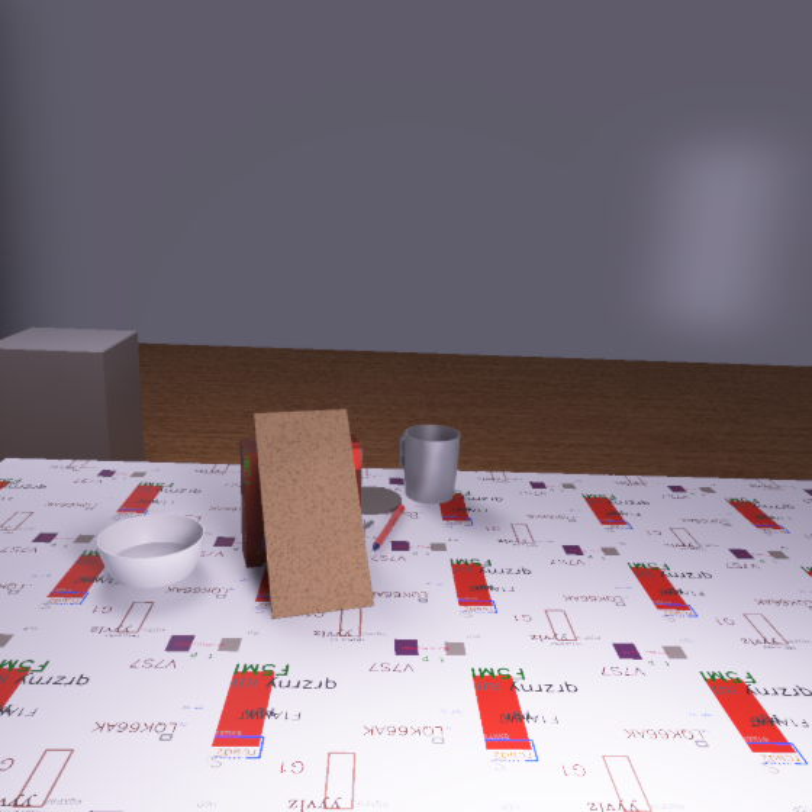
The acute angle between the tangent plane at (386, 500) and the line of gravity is 89 deg.
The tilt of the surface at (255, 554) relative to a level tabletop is 90 deg.
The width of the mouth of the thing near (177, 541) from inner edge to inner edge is 11 centimetres.
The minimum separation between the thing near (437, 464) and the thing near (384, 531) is 4 centimetres.
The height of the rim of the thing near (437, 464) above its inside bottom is 9 centimetres.
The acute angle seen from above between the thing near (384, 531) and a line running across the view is 76 deg.
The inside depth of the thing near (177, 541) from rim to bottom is 3 centimetres.
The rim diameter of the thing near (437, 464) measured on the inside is 7 centimetres.
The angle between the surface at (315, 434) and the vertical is 39 deg.
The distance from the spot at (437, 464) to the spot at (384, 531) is 13 centimetres.
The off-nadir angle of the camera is 74 deg.
